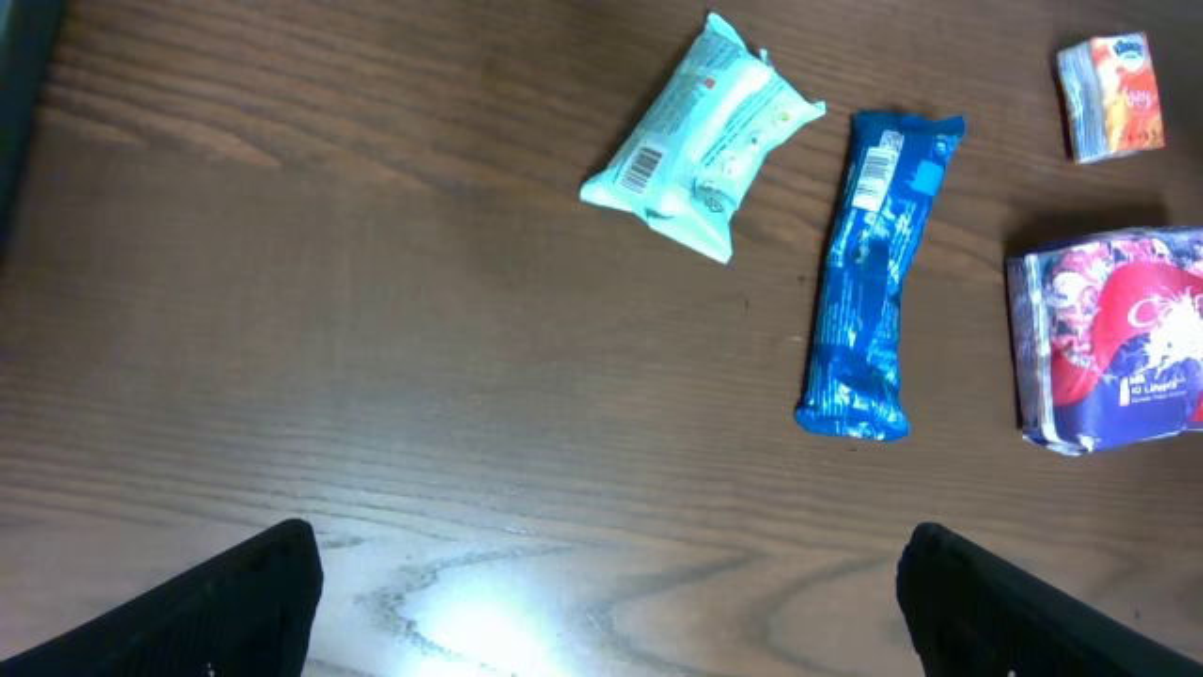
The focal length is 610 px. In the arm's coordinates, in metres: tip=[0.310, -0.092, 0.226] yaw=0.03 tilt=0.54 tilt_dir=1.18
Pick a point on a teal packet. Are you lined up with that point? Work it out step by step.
Teal packet: pixel (728, 111)
Where the gripper would land: (500, 416)
Offset right in the image ≈ 0.112 m
Offset up in the image ≈ 0.160 m
Image right, in the arm's axes = (cos(yaw), sin(yaw)) = (cos(0.03), sin(0.03)) = (1.000, 0.030)
Image up, in the arm's axes = (-sin(yaw), cos(yaw)) = (-0.030, 1.000)
Move = offset right · image right + offset up · image up = 0.112 · (1.000, 0.030) + 0.160 · (-0.030, 1.000) = (0.107, 0.163) m
Goal = tip + move = (0.310, -0.092) + (0.107, 0.163) = (0.417, 0.071) m
Distance to move = √(0.107² + 0.163²) = 0.195 m
Lined up (within 0.02 m)? 0.195 ≥ 0.02, so no
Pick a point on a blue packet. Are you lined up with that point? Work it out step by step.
Blue packet: pixel (905, 143)
Where the gripper would land: (500, 416)
Offset right in the image ≈ 0.221 m
Offset up in the image ≈ 0.152 m
Image right, in the arm's axes = (cos(yaw), sin(yaw)) = (cos(0.03), sin(0.03)) = (1.000, 0.030)
Image up, in the arm's axes = (-sin(yaw), cos(yaw)) = (-0.030, 1.000)
Move = offset right · image right + offset up · image up = 0.221 · (1.000, 0.030) + 0.152 · (-0.030, 1.000) = (0.216, 0.159) m
Goal = tip + move = (0.310, -0.092) + (0.216, 0.159) = (0.526, 0.067) m
Distance to move = √(0.216² + 0.159²) = 0.268 m
Lined up (within 0.02 m)? 0.268 ≥ 0.02, so no
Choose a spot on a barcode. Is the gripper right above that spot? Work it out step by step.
Barcode: pixel (649, 157)
Where the gripper would land: (500, 416)
Offset right in the image ≈ 0.071 m
Offset up in the image ≈ 0.134 m
Image right, in the arm's axes = (cos(yaw), sin(yaw)) = (cos(0.03), sin(0.03)) = (1.000, 0.030)
Image up, in the arm's axes = (-sin(yaw), cos(yaw)) = (-0.030, 1.000)
Move = offset right · image right + offset up · image up = 0.071 · (1.000, 0.030) + 0.134 · (-0.030, 1.000) = (0.067, 0.136) m
Goal = tip + move = (0.310, -0.092) + (0.067, 0.136) = (0.377, 0.044) m
Distance to move = √(0.067² + 0.136²) = 0.152 m
Lined up (within 0.02 m)? 0.152 ≥ 0.02, so no
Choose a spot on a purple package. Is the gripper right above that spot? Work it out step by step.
Purple package: pixel (1104, 290)
Where the gripper would land: (500, 416)
Offset right in the image ≈ 0.328 m
Offset up in the image ≈ 0.071 m
Image right, in the arm's axes = (cos(yaw), sin(yaw)) = (cos(0.03), sin(0.03)) = (1.000, 0.030)
Image up, in the arm's axes = (-sin(yaw), cos(yaw)) = (-0.030, 1.000)
Move = offset right · image right + offset up · image up = 0.328 · (1.000, 0.030) + 0.071 · (-0.030, 1.000) = (0.326, 0.081) m
Goal = tip + move = (0.310, -0.092) + (0.326, 0.081) = (0.636, -0.011) m
Distance to move = √(0.326² + 0.081²) = 0.336 m
Lined up (within 0.02 m)? 0.336 ≥ 0.02, so no
